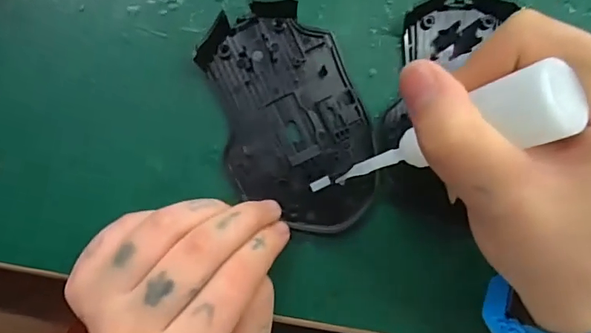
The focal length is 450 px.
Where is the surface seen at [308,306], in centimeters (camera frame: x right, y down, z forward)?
(0.6, 7.0, 23.0)

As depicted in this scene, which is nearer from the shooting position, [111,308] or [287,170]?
[111,308]

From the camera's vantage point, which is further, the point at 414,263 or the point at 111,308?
the point at 414,263

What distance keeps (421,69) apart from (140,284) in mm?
132

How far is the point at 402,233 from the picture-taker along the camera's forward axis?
0.234 m

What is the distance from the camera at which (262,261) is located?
0.196 m

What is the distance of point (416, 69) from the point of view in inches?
5.73

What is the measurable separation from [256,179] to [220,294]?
6.5 cm

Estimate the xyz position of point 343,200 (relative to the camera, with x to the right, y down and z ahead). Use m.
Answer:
(0.024, 0.017, 0.229)

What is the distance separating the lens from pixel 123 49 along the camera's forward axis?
0.227m

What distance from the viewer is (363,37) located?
234 mm

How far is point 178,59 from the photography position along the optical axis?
0.228 metres

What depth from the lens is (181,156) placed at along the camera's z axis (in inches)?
8.97

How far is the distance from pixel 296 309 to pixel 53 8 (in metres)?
0.194

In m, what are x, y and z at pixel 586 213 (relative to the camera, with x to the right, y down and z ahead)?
(0.093, 0.015, 0.147)

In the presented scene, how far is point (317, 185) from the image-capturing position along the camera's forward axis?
0.747ft

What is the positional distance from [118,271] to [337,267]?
0.106 m

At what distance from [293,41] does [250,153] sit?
6.1 centimetres

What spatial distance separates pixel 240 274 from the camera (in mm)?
186

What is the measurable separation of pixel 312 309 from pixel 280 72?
121 millimetres

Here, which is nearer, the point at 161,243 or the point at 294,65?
the point at 161,243
